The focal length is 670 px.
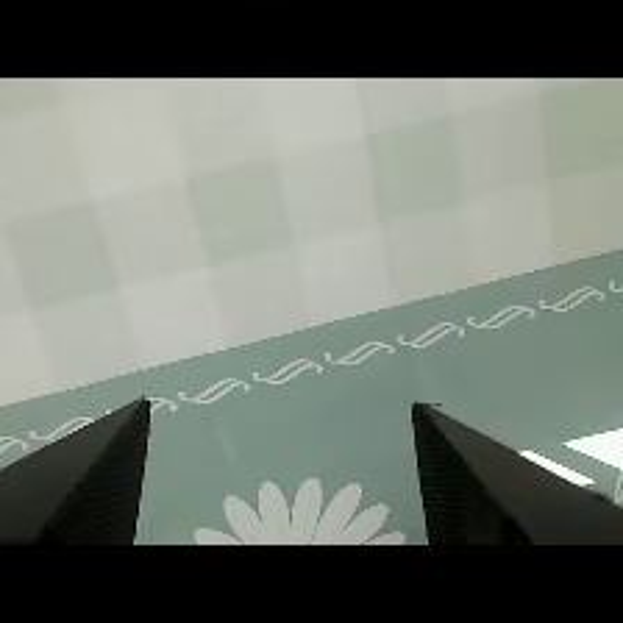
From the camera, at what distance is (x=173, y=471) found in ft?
1.045

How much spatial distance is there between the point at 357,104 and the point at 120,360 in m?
0.152

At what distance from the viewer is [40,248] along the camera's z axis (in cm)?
28.3

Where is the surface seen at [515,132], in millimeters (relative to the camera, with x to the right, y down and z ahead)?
(99, -83, 292)

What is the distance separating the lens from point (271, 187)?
287 millimetres

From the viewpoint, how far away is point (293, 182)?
287 mm

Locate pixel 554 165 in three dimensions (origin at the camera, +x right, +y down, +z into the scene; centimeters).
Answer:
(11.8, -7.0, 29.9)

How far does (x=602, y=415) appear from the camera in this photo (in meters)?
0.338

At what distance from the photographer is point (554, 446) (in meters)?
0.339

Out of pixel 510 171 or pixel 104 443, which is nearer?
pixel 104 443

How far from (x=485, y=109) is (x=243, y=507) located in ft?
0.707

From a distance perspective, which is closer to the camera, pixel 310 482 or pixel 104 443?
pixel 104 443

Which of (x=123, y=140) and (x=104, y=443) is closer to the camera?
(x=104, y=443)

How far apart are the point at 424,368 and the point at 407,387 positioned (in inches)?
0.48

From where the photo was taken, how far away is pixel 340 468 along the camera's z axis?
12.92 inches

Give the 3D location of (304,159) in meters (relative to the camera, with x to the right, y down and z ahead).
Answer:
(0.006, -0.069, 0.285)

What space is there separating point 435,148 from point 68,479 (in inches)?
9.43

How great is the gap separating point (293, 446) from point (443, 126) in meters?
0.162

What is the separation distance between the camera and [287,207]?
0.290 metres

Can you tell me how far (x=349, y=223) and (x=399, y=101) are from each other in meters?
0.055

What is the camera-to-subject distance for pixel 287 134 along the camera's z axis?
0.282 m
